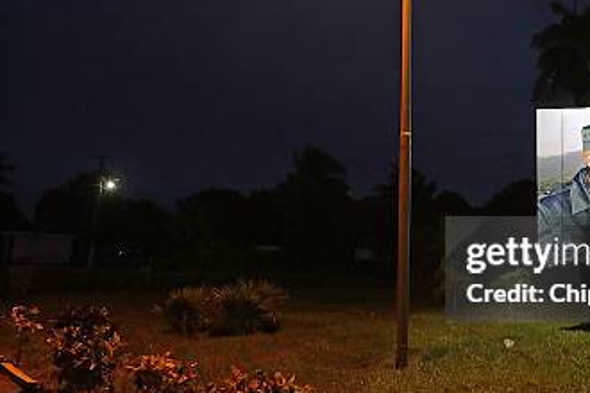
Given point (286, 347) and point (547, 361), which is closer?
point (547, 361)

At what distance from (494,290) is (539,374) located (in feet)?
19.7

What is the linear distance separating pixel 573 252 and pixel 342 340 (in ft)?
15.8

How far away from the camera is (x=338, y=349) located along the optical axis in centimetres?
1558

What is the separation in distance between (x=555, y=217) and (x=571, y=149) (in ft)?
5.15

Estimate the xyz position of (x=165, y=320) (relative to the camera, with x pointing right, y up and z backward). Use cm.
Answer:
(-295, -283, -2045)

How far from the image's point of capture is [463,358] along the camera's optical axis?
13.1 metres

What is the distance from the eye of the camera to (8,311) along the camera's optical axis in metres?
25.4

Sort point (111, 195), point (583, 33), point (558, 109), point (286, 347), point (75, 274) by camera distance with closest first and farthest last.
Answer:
1. point (286, 347)
2. point (558, 109)
3. point (583, 33)
4. point (75, 274)
5. point (111, 195)

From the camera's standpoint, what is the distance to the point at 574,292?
55.3 ft

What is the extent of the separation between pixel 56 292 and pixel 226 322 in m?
20.9

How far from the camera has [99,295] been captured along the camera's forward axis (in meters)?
34.6

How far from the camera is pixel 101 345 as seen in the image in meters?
10.3

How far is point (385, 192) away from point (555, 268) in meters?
43.4

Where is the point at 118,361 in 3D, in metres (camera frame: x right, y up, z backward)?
(-2.03, -1.91, -10.43)

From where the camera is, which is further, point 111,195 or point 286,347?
point 111,195

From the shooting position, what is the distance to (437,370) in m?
12.1

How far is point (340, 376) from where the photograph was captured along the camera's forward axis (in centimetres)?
1249

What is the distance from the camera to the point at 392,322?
68.6ft

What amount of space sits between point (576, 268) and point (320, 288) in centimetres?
2530

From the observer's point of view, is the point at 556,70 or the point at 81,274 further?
the point at 81,274

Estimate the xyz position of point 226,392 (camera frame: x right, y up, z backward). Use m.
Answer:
(-0.54, -1.54, -7.04)

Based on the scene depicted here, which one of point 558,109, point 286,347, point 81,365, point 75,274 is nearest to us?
point 81,365
